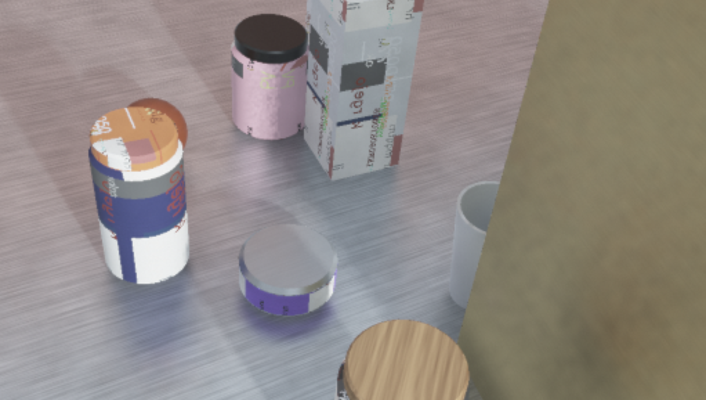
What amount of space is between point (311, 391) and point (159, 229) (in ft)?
0.591

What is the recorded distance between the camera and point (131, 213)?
0.697 metres

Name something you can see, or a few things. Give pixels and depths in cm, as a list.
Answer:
- box [359, 62]: 79.3 cm
- can [288, 269]: 73.8 cm
- jar [270, 76]: 85.8 cm

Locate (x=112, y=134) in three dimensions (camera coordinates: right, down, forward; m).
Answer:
(-0.184, -0.049, 0.680)

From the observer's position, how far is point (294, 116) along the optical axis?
905mm

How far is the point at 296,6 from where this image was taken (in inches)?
44.24

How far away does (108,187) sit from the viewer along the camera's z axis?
0.683 meters

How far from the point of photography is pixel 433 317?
0.757 m

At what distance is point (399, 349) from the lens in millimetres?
553

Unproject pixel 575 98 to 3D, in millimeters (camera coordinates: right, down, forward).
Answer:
(130, -59, 499)

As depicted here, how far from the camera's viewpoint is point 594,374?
52.7 cm

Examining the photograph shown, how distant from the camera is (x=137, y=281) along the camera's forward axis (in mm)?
750
